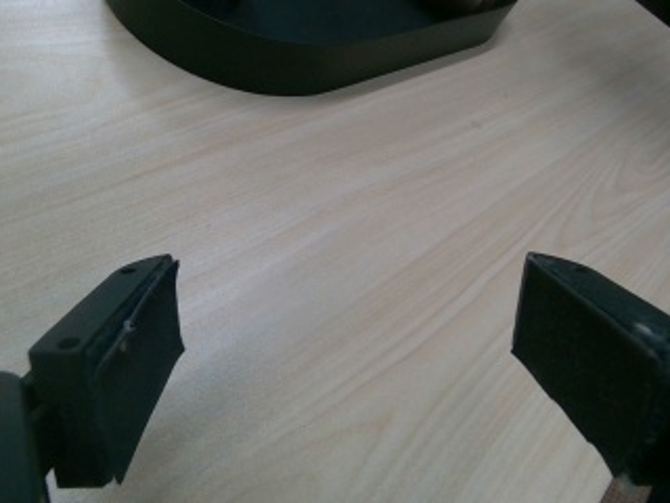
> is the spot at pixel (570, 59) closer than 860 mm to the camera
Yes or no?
yes
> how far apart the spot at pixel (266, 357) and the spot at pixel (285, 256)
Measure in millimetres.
40 mm
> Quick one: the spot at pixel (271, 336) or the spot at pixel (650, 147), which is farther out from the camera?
the spot at pixel (650, 147)
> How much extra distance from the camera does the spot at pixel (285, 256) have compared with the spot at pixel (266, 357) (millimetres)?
23 mm
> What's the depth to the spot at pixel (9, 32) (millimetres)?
175 mm
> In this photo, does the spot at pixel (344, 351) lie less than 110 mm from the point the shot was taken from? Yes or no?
no
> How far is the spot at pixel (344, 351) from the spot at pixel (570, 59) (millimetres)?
326 mm
